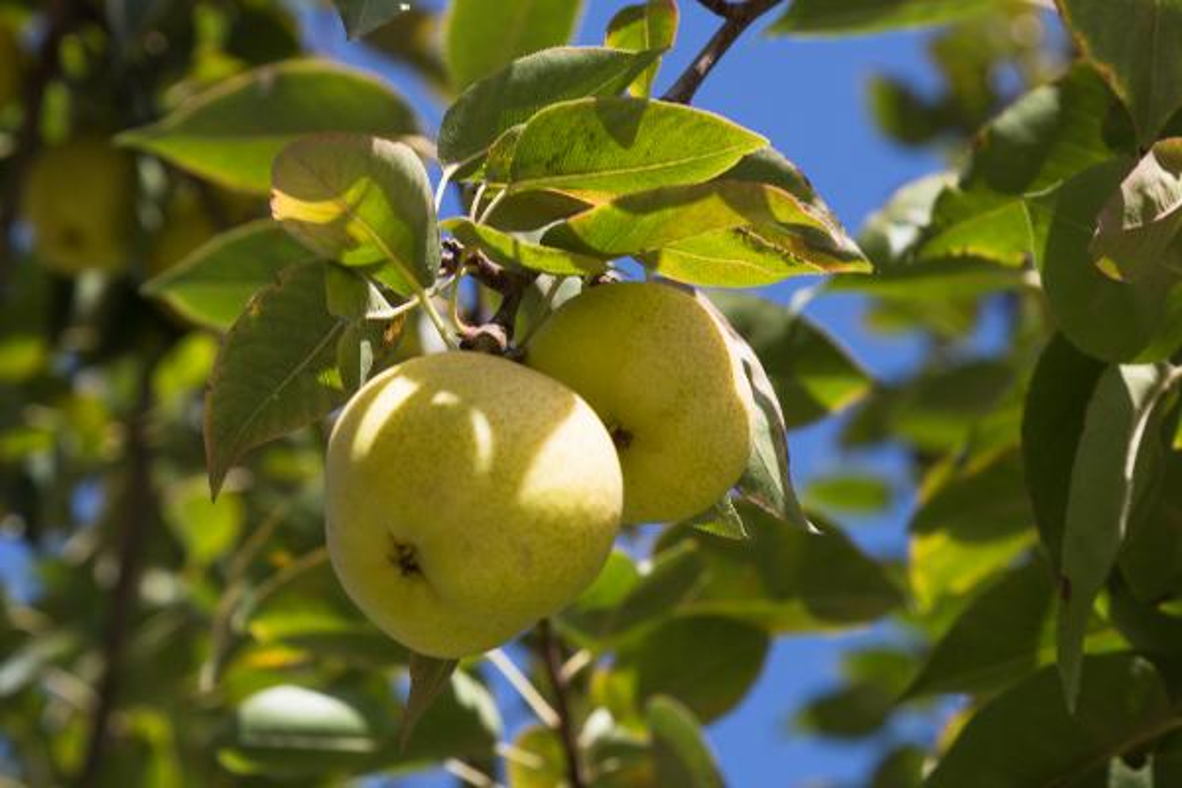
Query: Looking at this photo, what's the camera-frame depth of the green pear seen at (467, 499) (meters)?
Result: roughly 0.578 m
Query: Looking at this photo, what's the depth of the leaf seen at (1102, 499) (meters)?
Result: roughly 0.661 m
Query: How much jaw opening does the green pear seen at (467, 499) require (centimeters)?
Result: roughly 6.5 cm
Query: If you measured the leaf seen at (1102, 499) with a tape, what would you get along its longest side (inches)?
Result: roughly 3.3 in
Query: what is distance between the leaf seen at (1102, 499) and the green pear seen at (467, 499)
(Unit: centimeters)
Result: roughly 17.2 cm
